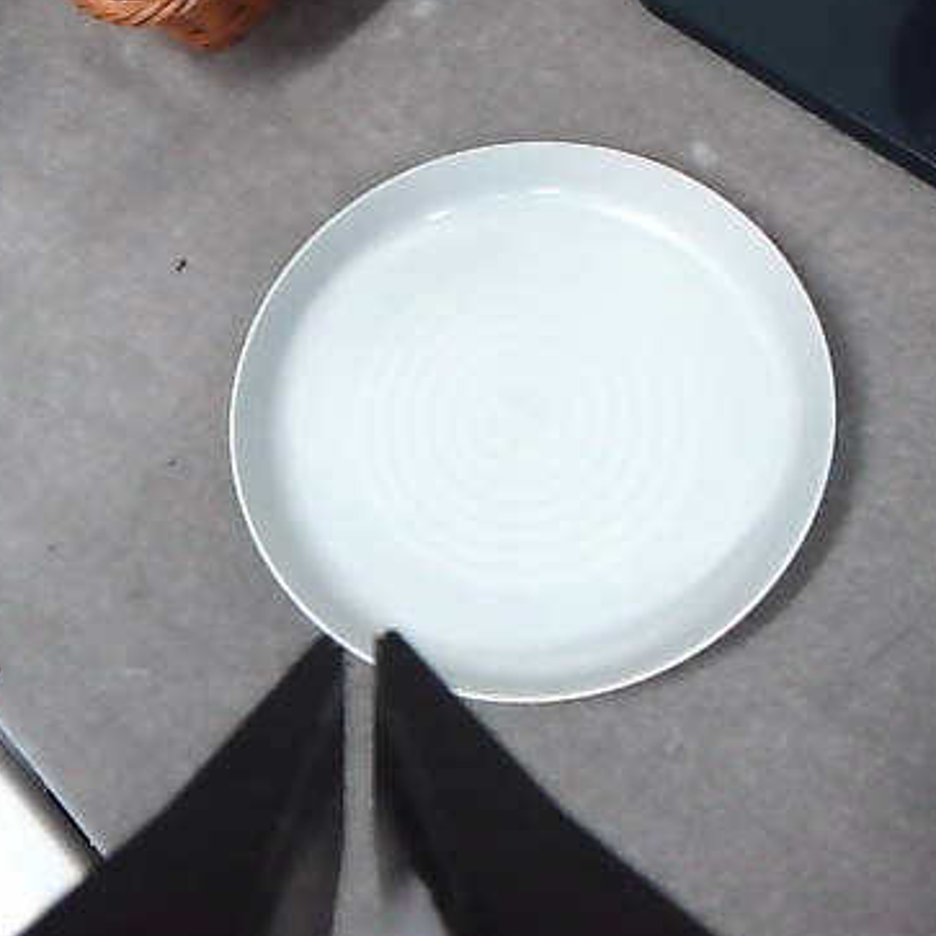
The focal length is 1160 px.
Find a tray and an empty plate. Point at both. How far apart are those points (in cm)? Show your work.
Tray: at (849, 11), depth ≈ 40.0 cm
Empty plate: at (537, 416), depth ≈ 37.2 cm
Difference across the image ≈ 17.7 cm
Depth difference = 40.0 - 37.2 = 2.8 cm
Total distance = √(difference across the image² + depth difference²) = √(17.7² + 2.8²) = 17.9 cm
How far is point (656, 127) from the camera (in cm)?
40.4
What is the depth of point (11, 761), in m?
0.38
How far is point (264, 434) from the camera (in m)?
0.39
